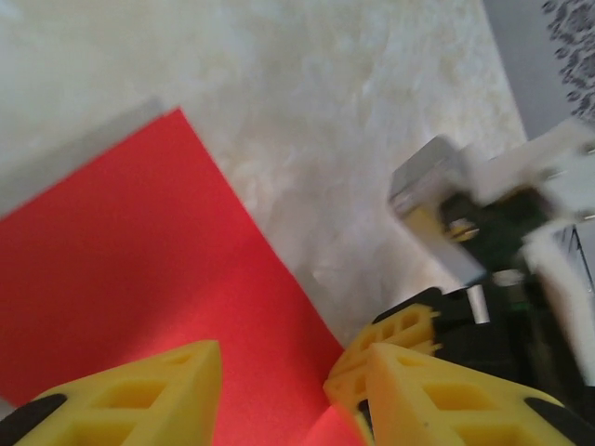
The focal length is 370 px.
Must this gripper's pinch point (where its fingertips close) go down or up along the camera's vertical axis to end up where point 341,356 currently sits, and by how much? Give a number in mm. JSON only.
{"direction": "down", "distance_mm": 29}

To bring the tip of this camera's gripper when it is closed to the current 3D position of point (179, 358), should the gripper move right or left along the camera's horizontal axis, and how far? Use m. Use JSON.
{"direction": "left", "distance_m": 0.025}

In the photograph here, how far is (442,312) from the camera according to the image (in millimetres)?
144

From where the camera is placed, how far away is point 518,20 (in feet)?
1.538

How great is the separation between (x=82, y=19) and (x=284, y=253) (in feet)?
0.385

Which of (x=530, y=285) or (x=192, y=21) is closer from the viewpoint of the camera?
(x=530, y=285)

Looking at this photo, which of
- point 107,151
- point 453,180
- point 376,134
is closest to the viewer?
point 453,180

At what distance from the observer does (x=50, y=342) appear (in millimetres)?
106

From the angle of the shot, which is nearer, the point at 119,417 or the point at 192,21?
the point at 119,417

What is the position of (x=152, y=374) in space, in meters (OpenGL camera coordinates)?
(-0.027, -0.029, -0.071)

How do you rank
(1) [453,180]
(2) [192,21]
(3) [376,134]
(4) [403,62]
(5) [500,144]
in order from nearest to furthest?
(1) [453,180] < (2) [192,21] < (3) [376,134] < (4) [403,62] < (5) [500,144]

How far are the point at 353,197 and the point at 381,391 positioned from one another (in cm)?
14.1

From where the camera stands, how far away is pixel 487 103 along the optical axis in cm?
38.4

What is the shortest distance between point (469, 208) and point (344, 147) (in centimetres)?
12.4

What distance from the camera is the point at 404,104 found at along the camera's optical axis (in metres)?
0.264

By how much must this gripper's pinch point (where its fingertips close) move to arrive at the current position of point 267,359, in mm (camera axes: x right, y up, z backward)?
(-11, -23, -63)

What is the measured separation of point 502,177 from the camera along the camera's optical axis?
0.094 meters

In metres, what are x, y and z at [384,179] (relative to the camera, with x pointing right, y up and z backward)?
(0.059, 0.030, -0.233)

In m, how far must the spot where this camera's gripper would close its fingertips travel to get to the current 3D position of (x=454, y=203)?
0.059

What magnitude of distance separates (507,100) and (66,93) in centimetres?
46.7

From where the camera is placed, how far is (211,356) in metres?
0.083

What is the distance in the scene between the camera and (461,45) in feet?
1.170

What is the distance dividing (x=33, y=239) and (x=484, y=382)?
122 mm

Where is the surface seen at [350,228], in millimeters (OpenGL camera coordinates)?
(33, -1, -205)

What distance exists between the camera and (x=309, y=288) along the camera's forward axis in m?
0.178

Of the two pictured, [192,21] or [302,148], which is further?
[302,148]

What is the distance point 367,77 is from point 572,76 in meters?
0.411
